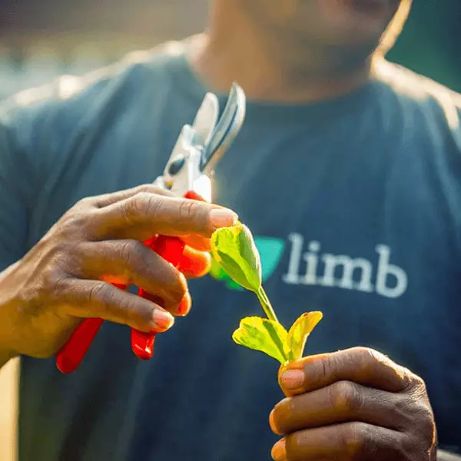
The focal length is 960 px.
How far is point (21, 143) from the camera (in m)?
0.822
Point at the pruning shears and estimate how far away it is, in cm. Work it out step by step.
Pixel: (185, 184)
Edges: (70, 371), (236, 85)
Span in pixels = √((236 − 70)² + (371 − 85)²) = 331 px
Physical span ≈ 21.4 cm
Depth = focal length × physical span / span in pixels = 960 × 21.4 / 331 = 62.1 cm
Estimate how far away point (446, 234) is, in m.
0.760
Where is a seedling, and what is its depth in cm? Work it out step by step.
Pixel: (250, 278)
Edges: (222, 229), (291, 361)
Span in pixels = √((291 − 222)² + (361 − 229)²) = 149 px
Physical span ≈ 7.9 cm
Depth = focal length × physical span / span in pixels = 960 × 7.9 / 149 = 50.9 cm
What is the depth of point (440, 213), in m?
0.766
